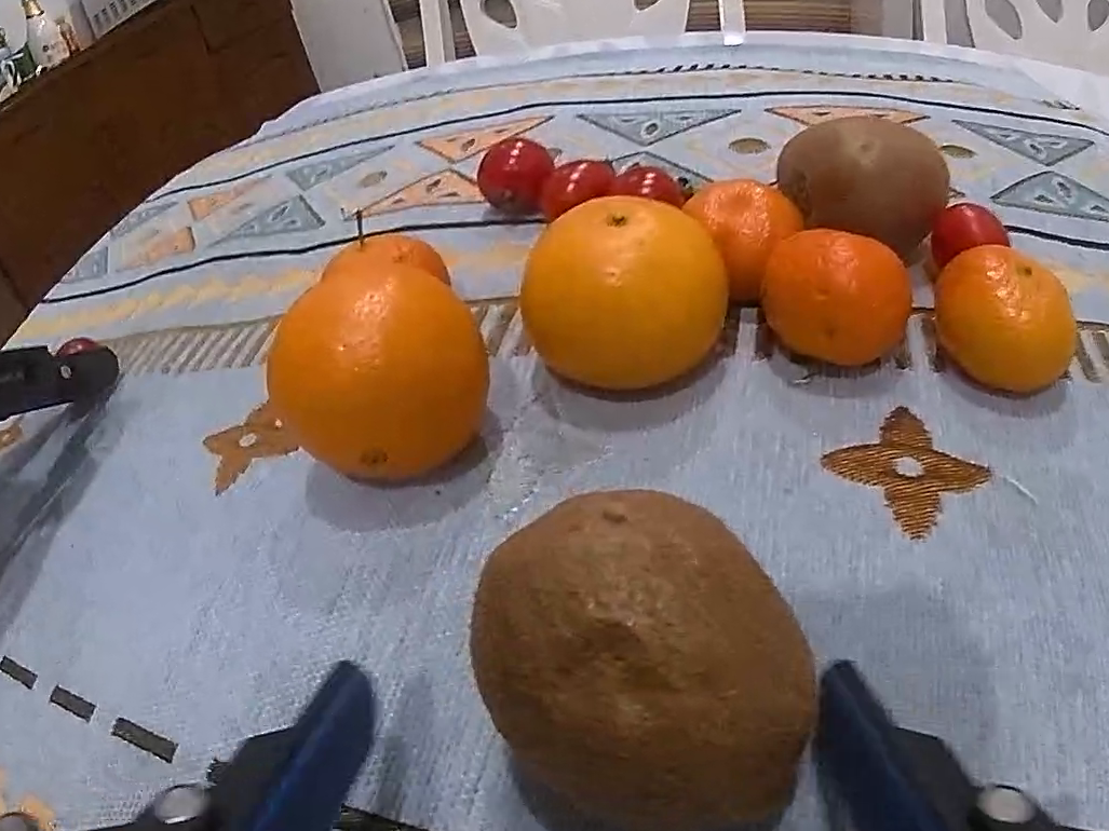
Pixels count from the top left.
If the arm drove the camera straight at either of the tomato at (516, 166) or the kiwi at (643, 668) at the same speed, which would leave less time to stop before impact? Answer: the kiwi
Were both items moved onto the same ray from the camera without changing their distances, which would be the occluded one, the tomato at (516, 166) or the kiwi? Answer: the tomato
